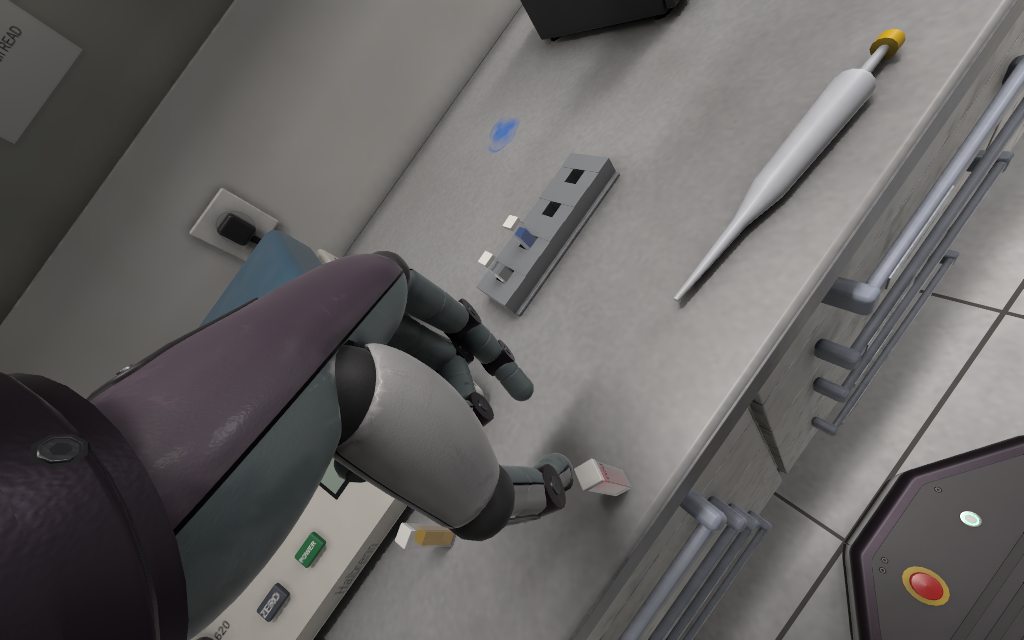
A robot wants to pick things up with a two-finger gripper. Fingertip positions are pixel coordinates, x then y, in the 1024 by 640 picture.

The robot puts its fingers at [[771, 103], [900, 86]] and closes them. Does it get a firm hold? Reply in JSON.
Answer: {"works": false, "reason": "off_balance"}

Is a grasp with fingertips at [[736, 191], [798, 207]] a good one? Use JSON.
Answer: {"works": true}

